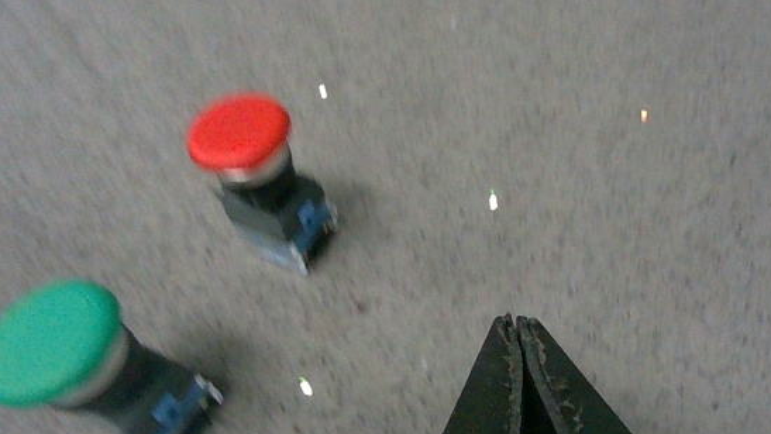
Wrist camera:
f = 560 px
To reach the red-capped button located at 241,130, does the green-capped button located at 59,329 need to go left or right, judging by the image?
Right.

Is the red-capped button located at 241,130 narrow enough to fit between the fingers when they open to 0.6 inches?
No.

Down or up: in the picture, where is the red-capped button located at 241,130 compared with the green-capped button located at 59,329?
Up.

